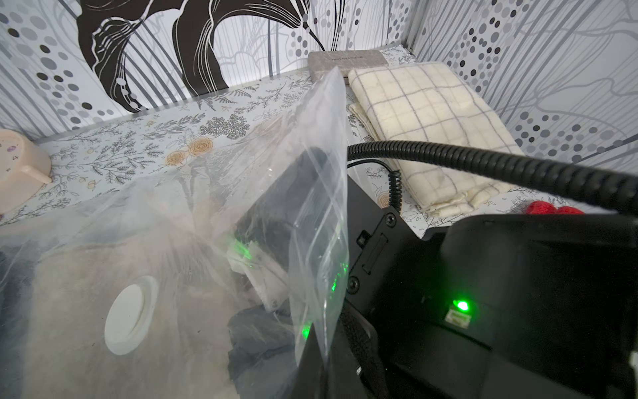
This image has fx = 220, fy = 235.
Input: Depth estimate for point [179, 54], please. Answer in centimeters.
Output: ~40.2 cm
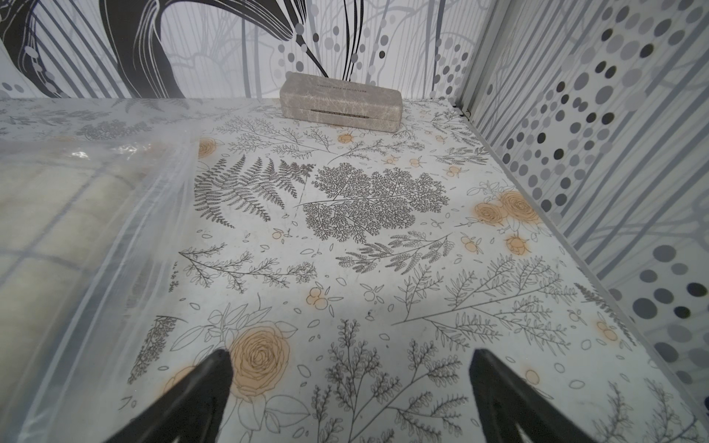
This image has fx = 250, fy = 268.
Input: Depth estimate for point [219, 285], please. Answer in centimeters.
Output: ~18.7 cm
